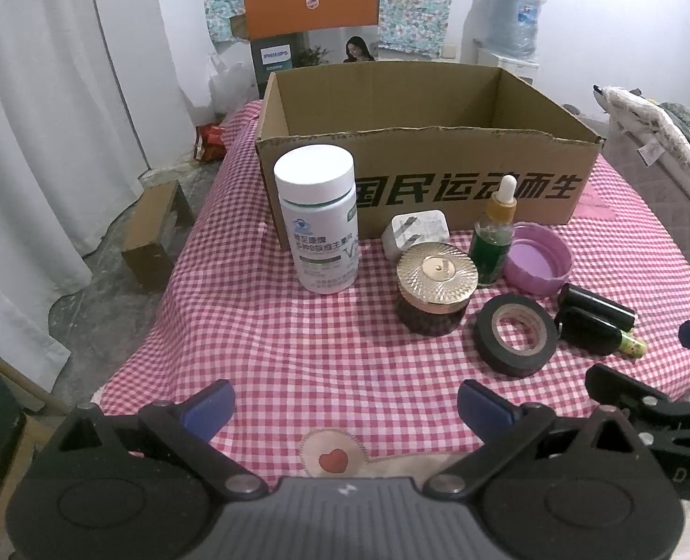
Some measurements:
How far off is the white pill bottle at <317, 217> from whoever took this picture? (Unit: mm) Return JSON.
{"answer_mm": 218}
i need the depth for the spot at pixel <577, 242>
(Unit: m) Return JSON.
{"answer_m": 0.307}
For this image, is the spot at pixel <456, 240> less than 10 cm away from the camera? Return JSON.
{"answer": false}
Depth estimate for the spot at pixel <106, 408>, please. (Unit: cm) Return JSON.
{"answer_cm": 21.7}
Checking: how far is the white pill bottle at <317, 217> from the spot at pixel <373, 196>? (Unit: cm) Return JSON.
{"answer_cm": 7.7}
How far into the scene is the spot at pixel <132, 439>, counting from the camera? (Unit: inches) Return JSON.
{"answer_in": 2.9}
